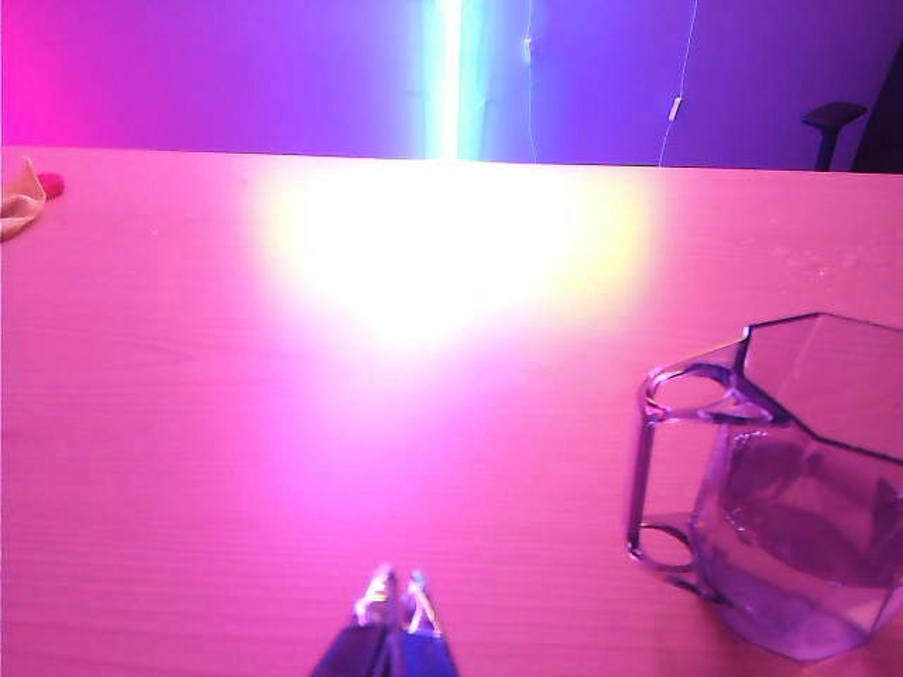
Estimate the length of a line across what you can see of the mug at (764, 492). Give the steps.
Physical size ~ 11.2 cm
Opposite edges: (764, 323), (764, 646)
Size in the image = 646 - 323 = 323 px
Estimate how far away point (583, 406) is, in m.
0.346
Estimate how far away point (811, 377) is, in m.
0.237
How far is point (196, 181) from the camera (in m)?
0.619
